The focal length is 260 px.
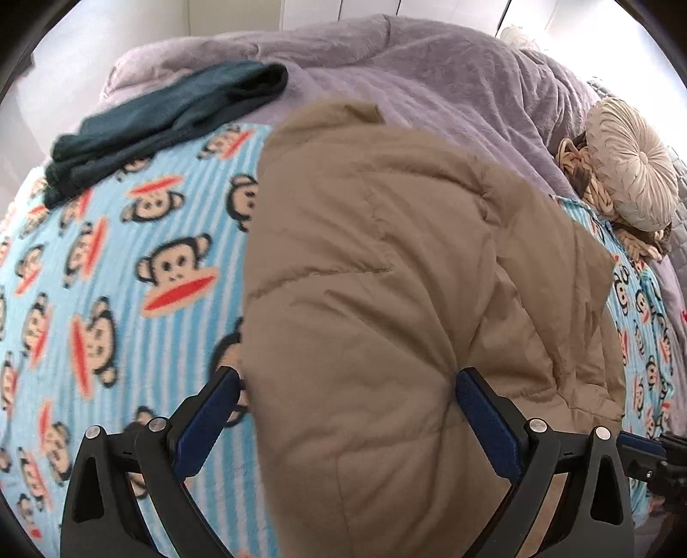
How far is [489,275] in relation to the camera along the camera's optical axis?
4.19 inches

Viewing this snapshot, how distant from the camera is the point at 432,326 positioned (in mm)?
99

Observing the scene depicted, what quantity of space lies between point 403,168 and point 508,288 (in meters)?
0.076

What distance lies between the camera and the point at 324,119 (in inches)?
5.63

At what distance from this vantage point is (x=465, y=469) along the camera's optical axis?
3.53 inches

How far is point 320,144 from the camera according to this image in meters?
0.130

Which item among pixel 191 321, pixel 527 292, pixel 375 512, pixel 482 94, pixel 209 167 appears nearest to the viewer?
pixel 375 512

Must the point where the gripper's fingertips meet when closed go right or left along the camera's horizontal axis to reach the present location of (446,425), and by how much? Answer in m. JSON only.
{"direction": "right", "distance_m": 0.045}

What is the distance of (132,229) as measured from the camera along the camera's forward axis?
20.0 centimetres

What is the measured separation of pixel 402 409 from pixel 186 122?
416mm

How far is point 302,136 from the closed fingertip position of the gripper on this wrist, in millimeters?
135

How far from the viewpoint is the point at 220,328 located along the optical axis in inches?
7.23

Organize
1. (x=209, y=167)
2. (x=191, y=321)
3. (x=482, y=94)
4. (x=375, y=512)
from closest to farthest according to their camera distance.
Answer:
(x=375, y=512)
(x=191, y=321)
(x=209, y=167)
(x=482, y=94)

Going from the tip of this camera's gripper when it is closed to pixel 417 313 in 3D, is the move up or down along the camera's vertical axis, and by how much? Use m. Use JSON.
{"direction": "up", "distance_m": 0.027}

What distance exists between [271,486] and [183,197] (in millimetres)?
271

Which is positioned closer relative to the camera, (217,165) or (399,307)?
(399,307)

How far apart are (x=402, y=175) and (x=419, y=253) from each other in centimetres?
4.1

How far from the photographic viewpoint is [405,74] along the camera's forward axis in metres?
0.504

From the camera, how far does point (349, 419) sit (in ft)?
0.292

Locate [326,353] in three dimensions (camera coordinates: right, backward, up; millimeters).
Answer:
(-7, -95, -22)

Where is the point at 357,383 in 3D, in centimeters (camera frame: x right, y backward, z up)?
(0.5, -9.4, -3.3)

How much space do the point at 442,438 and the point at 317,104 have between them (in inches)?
8.24

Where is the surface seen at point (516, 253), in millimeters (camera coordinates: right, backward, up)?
(87, -113, 20)

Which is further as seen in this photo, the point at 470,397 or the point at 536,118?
the point at 536,118

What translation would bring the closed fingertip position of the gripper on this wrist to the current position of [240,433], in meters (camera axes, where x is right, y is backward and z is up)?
(-0.073, -0.026, -0.064)

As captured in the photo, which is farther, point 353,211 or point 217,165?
point 217,165

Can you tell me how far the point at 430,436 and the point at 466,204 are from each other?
0.107m
